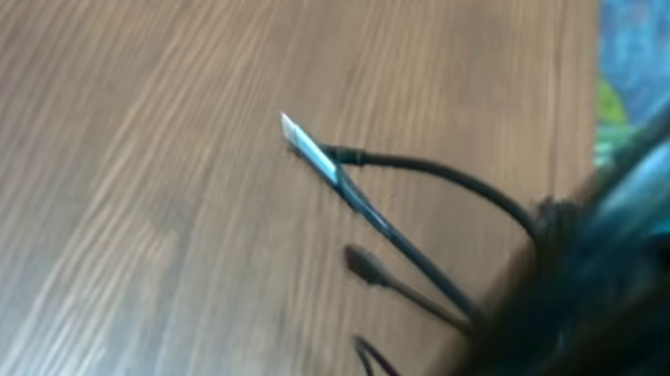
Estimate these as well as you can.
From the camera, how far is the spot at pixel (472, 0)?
71.0 cm
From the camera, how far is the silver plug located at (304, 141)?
56.6 cm
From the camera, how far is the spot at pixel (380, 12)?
66.6 cm
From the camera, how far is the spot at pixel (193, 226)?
50.4 cm
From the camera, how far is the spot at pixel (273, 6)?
63.5 cm
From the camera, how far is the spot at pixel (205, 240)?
50.1 cm
